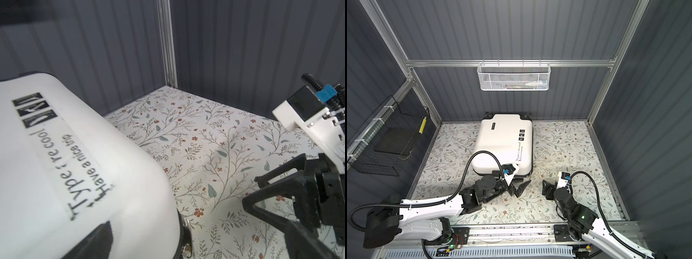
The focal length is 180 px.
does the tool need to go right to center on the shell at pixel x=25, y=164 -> No.
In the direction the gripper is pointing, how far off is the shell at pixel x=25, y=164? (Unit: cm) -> Around 5.3 cm.
